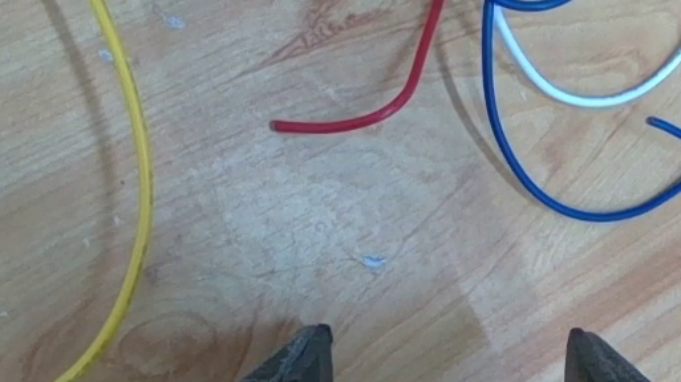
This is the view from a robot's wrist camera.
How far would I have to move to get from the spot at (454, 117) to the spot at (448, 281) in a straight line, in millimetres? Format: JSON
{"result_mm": 31}
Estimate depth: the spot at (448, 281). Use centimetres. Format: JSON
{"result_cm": 16}
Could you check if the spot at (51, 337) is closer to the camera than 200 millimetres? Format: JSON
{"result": true}
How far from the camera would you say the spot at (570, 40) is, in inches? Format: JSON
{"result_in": 7}
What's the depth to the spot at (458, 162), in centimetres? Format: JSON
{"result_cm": 16}
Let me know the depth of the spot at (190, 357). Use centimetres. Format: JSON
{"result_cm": 15}
